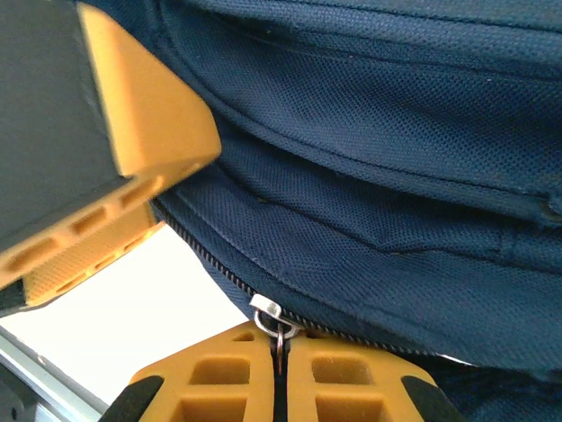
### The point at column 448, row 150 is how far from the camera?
Looks like 8.2 centimeters.

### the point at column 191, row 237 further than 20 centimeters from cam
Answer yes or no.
No.

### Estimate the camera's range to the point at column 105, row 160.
Looks like 6.4 centimeters.

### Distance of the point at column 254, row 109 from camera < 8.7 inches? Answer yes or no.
Yes.

